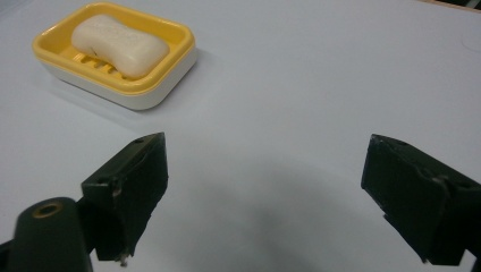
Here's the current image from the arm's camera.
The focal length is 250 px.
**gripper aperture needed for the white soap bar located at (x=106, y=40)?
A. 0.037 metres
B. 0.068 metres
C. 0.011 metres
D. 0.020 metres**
A.

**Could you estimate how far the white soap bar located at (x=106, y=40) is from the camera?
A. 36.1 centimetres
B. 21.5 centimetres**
B.

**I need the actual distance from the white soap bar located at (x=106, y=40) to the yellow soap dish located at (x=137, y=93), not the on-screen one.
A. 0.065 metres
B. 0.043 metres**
A.

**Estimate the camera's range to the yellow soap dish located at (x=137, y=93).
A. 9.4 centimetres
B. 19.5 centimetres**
B.

